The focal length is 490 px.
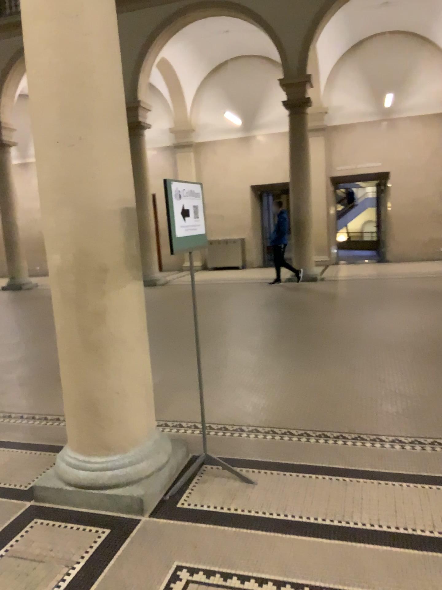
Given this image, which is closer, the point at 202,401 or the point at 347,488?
the point at 347,488

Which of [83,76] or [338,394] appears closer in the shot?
[83,76]

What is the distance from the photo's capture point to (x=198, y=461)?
3277 mm

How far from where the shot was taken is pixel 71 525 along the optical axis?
2652 millimetres

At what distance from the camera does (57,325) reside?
2859 mm

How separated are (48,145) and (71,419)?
1536mm

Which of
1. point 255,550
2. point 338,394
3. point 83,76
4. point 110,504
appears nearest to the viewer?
point 255,550

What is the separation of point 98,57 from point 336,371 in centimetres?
354

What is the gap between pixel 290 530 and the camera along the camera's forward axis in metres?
2.48

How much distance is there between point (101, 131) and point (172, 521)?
2.11 metres

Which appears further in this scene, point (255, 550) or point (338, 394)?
point (338, 394)

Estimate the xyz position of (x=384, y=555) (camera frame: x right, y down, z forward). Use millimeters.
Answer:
(756, 1226, 2266)

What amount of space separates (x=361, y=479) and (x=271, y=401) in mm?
1404

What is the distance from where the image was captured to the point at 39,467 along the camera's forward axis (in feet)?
11.0

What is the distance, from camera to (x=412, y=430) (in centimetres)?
350

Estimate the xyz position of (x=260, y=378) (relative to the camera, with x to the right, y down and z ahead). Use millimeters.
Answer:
(398, 886, 4883)

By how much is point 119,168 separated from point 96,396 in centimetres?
129

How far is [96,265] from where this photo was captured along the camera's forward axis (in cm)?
270

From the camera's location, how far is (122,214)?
9.05ft

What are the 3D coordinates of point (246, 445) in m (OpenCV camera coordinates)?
(0.19, 1.10, 3.47)

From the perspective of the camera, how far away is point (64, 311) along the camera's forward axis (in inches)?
110

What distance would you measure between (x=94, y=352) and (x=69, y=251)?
0.58m

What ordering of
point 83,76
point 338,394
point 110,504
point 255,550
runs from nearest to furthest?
point 255,550 < point 83,76 < point 110,504 < point 338,394
